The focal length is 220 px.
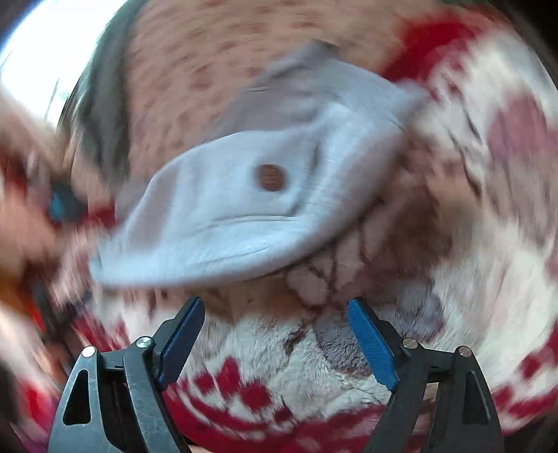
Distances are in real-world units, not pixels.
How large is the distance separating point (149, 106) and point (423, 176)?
619 millimetres

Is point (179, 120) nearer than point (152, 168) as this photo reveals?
Yes

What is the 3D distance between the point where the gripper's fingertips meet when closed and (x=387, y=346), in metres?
0.08

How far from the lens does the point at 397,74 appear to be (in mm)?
207

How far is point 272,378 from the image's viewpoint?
143 mm

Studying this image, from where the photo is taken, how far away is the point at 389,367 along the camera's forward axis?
5.5 cm

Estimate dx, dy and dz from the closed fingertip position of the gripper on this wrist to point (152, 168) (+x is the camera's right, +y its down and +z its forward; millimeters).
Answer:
(-352, -242, 384)

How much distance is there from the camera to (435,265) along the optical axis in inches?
4.79

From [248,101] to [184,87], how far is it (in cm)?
20.5

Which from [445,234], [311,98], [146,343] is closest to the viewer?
[146,343]

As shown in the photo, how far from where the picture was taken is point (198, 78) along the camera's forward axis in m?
0.36

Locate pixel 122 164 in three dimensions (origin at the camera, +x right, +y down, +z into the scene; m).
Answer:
(-0.475, -0.235, 0.511)

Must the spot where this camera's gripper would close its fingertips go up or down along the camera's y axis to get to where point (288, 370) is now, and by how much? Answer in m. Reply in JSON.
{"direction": "down", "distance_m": 0.062}

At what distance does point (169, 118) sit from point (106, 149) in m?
0.27

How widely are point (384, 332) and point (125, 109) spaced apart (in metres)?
0.73

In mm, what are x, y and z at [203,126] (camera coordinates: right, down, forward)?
(-163, -257, 417)

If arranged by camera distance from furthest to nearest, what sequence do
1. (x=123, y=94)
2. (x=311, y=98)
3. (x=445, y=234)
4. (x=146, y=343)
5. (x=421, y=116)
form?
(x=123, y=94) → (x=311, y=98) → (x=421, y=116) → (x=445, y=234) → (x=146, y=343)

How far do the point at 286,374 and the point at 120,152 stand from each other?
70.7cm

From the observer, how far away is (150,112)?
1.397 ft

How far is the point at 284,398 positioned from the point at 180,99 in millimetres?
568

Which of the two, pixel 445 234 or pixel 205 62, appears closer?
pixel 445 234

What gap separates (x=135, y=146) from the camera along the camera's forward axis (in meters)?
0.49

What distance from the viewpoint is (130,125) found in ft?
1.53

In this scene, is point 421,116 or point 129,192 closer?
point 421,116

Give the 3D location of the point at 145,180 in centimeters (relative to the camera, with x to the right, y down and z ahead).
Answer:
(-38.9, -18.0, 53.8)

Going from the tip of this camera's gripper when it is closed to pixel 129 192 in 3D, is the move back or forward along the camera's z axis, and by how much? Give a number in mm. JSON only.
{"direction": "forward", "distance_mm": 423}

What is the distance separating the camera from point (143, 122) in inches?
17.68
